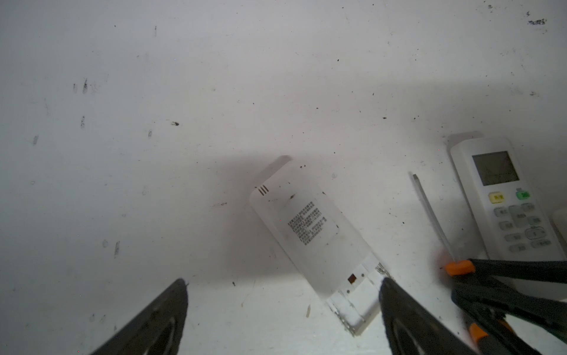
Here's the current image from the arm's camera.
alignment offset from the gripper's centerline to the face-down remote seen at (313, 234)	1.0 in right; 0.8 in down
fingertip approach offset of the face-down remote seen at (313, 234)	2.2 in
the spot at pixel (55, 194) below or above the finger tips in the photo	above
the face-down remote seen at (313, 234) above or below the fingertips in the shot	above
